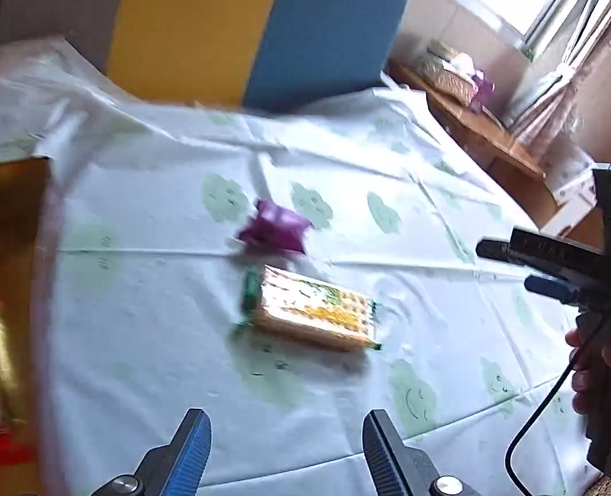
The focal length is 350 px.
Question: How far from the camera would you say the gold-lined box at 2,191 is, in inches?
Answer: 7.7

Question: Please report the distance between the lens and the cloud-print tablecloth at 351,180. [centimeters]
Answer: 43.5

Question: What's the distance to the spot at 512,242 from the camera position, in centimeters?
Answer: 21.4

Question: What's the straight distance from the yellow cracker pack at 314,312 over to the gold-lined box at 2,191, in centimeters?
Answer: 26.2

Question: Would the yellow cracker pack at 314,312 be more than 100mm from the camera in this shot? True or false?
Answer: True

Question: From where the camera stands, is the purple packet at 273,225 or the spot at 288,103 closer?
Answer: purple packet at 273,225

